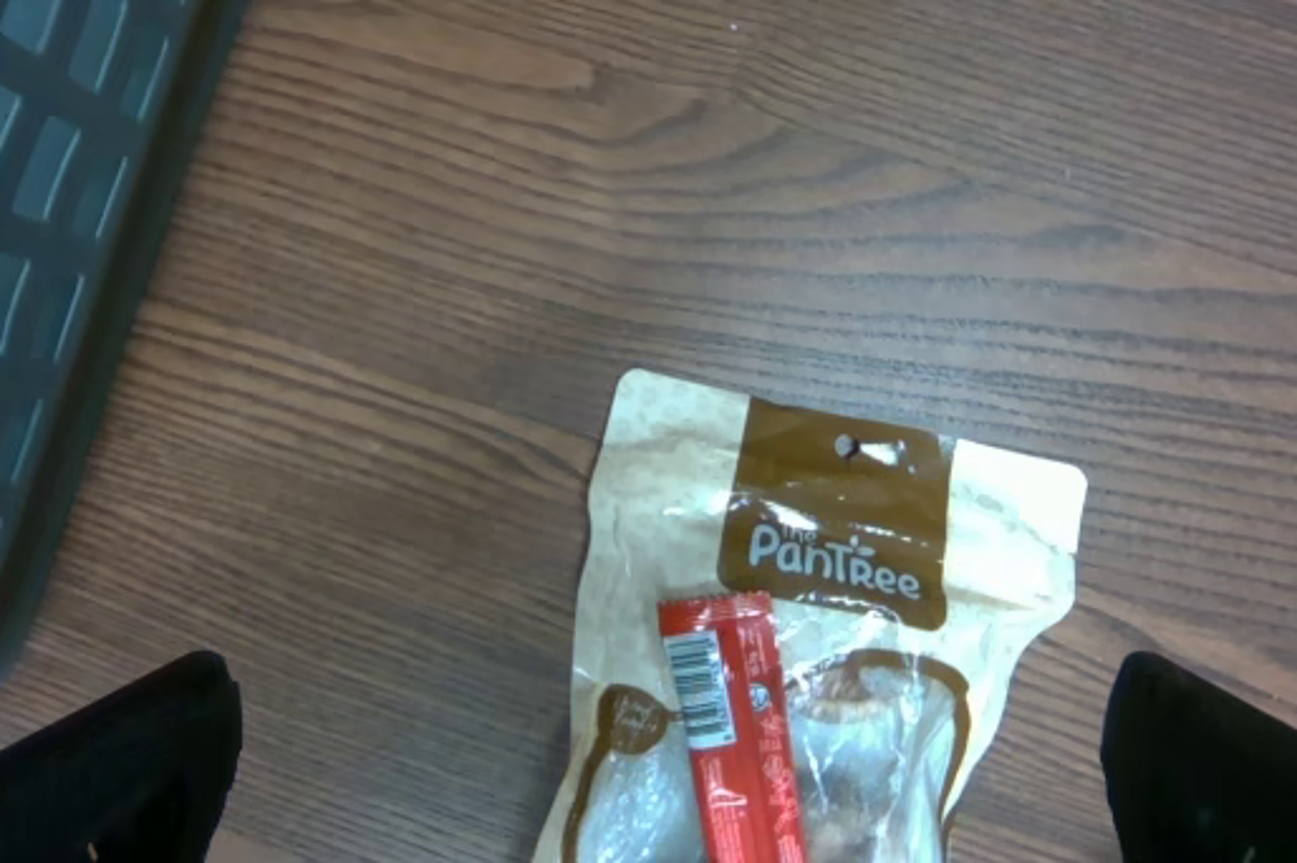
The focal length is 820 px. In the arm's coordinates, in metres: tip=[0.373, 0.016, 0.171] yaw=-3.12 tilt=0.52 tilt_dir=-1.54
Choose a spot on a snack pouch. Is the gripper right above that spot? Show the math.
Snack pouch: at (899, 531)
Going straight down, the gripper lands at: (659, 554)
Error right in the picture ≈ 0.075 m
Error up in the picture ≈ 0.007 m
Picture right, in the arm's axes = (cos(yaw), sin(yaw)) = (cos(-3.12), sin(-3.12)) = (-1.000, -0.022)
Picture up, in the arm's axes = (-sin(yaw), cos(yaw)) = (0.022, -1.000)
Move = error right × picture right + error up × picture up = 0.075 × (-1.000, -0.022) + 0.007 × (0.022, -1.000) = (-0.075, -0.009) m
New position = tip + move = (0.373, 0.016) + (-0.075, -0.009) = (0.298, 0.007) m
Distance to move = √((-0.075)² + (-0.009)²) = 0.076 m
Lined up (within 0.02 m)? 0.076 ≥ 0.02, so no
